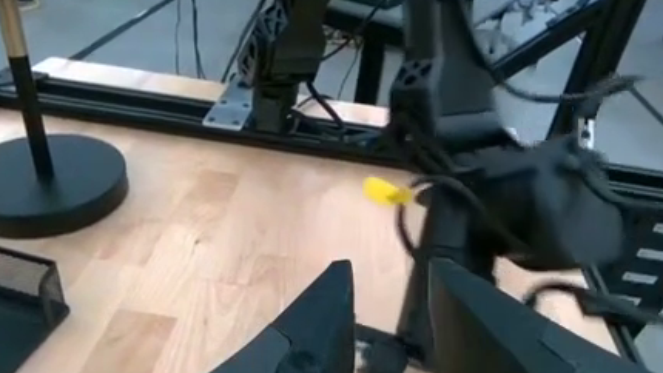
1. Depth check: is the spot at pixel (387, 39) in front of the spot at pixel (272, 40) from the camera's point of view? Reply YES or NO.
NO.
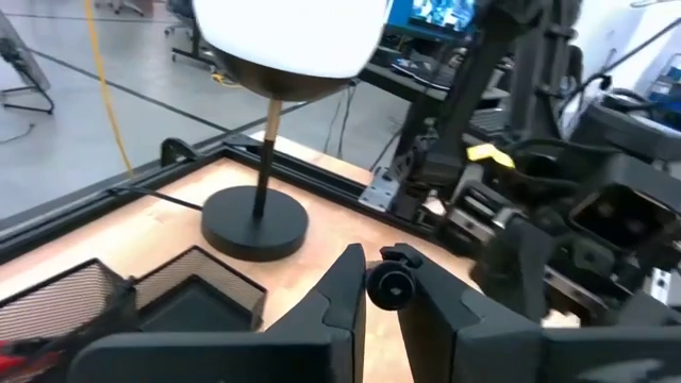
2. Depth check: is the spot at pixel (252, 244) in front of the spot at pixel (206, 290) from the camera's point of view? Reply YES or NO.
NO.
